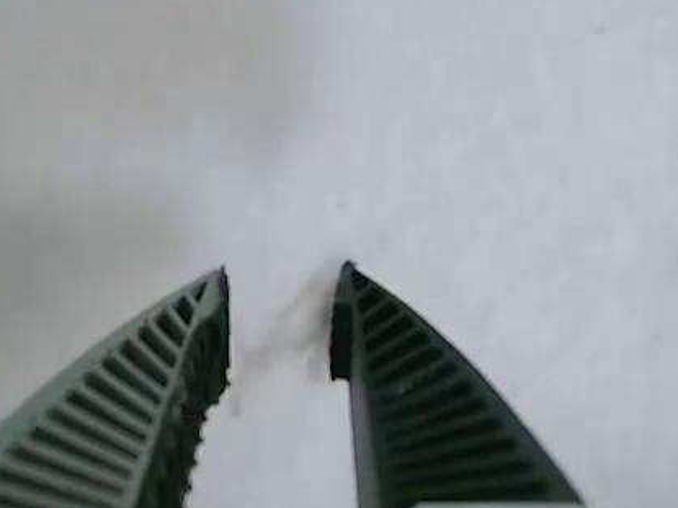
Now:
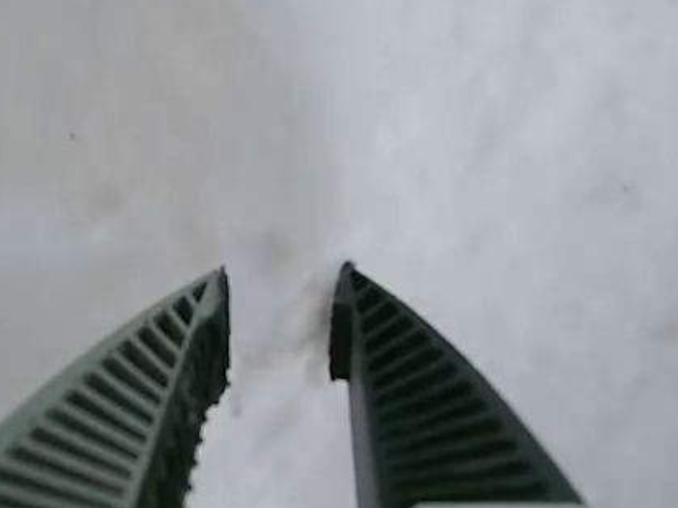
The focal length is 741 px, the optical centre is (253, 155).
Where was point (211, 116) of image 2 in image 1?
[441, 205]
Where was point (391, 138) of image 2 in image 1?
[587, 244]
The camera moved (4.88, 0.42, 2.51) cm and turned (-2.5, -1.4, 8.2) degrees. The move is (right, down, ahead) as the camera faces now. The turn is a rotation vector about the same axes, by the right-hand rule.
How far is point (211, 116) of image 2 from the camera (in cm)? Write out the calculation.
In image 1: (441, 205)
Lens distortion: small
Without the rotation = (441, 205) rotated by (2.5, 1.4, -8.2) degrees = (463, 144)
Shift in x = 463 - 211 = 252 px
Pixels from centre = 463 - 253 = 210 px
Depth = (focal length * move right - pixels from centre * move ahead) / shift = (741 * 4.88 - 210 * 2.51) / 252 = (3616.08 - 527.1) / 252 = 3088.98 / 252 = 12.3 cm
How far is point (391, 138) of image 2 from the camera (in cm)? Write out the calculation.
In image 1: (587, 244)
Lens distortion: small
Without the rotation = (587, 244) rotated by (2.5, 1.4, -8.2) degrees = (615, 162)
Shift in x = 615 - 391 = 224 px
Pixels from centre = 615 - 253 = 362 px
Depth = (focal length * move right - pixels from centre * move ahead) / shift = (741 * 4.88 - 362 * 2.51) / 224 = (3616.08 - 908.62) / 224 = 2707.46 / 224 = 12.1 cm
